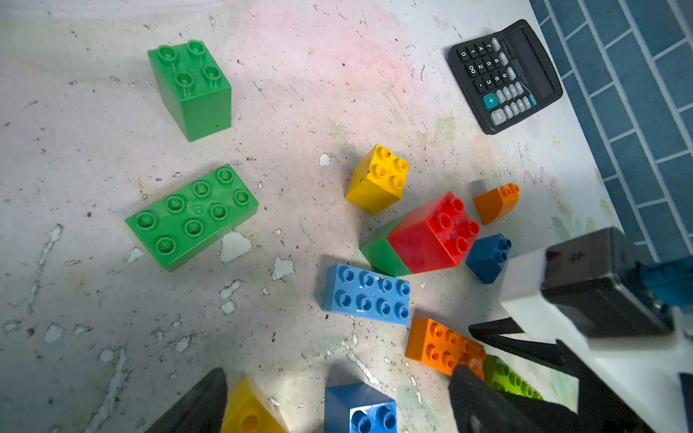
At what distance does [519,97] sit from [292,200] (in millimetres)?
345

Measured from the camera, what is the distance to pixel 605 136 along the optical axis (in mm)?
470

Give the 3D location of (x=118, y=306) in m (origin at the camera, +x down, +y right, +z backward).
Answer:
(0.038, -0.121, -0.134)

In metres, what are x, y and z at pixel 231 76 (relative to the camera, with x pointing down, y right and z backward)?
(-0.115, -0.084, -0.191)

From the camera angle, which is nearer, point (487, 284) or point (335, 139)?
point (335, 139)

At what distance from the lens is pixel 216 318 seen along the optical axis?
150 millimetres

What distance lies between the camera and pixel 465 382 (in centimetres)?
8.2

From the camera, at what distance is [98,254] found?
0.135m

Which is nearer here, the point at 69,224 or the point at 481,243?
the point at 69,224

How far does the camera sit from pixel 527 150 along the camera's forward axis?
34.9cm

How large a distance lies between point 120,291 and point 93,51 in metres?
0.146

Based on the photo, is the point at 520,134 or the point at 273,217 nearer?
the point at 273,217

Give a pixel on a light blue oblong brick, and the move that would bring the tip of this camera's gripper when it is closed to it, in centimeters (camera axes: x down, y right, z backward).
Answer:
(365, 294), offset (-0.9, 1.9, -7.8)

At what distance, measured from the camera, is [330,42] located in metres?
0.241

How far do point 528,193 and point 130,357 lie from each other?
430 mm

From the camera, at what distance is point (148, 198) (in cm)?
15.1

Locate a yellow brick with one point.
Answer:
[251,408]

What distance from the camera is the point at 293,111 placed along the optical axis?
0.677ft

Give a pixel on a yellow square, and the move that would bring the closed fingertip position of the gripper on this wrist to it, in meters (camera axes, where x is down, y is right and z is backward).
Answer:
(378, 179), offset (-0.086, 0.029, -0.082)

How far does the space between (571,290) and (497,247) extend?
14.5 centimetres

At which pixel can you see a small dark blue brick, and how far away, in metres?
(360, 408), 0.136 metres
